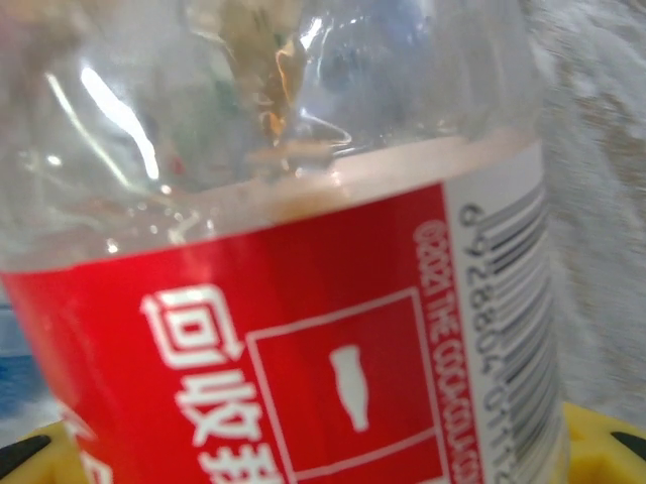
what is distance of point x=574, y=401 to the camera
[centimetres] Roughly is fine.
That's 19 cm.

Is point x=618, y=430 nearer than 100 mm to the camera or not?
yes

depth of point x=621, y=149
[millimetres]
About 220 mm.

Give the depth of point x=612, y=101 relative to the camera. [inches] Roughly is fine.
9 in.

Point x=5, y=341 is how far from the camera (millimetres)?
I'd say 171 mm.

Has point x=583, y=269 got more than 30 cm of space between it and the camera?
no

